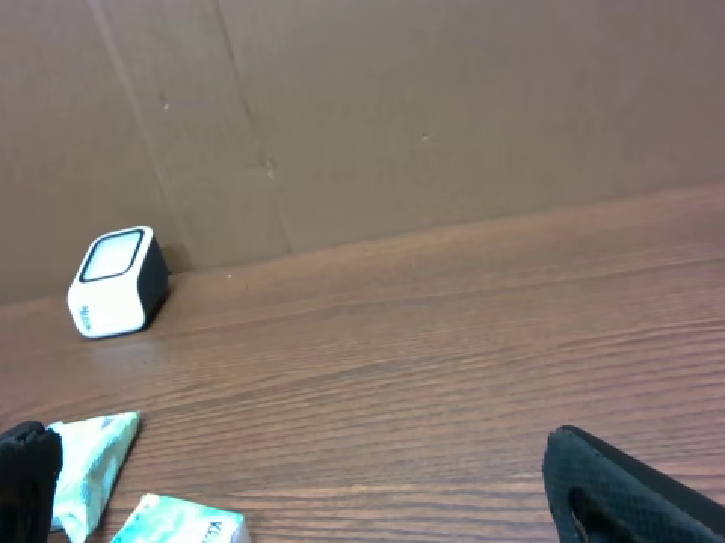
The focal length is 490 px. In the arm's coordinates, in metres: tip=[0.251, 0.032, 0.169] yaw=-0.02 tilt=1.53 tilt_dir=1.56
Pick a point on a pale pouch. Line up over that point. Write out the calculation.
Pale pouch: pixel (169, 519)
Where the gripper would land: below the picture
Gap right in the picture ≈ -0.123 m
Gap up in the picture ≈ 0.116 m
Picture right, in the arm's axes = (cos(yaw), sin(yaw)) = (cos(-0.02), sin(-0.02)) = (1.000, -0.020)
Picture up, in the arm's axes = (-sin(yaw), cos(yaw)) = (0.020, 1.000)
Move = gap right × picture right + gap up × picture up = -0.123 × (1.000, -0.020) + 0.116 × (0.020, 1.000) = (-0.121, 0.118) m
Goal = tip + move = (0.251, 0.032) + (-0.121, 0.118) = (0.130, 0.150) m
Length of the move = √((-0.121)² + 0.118²) = 0.169 m
Lined up before moving (within 0.02 m)? 0.169 ≥ 0.02, so no
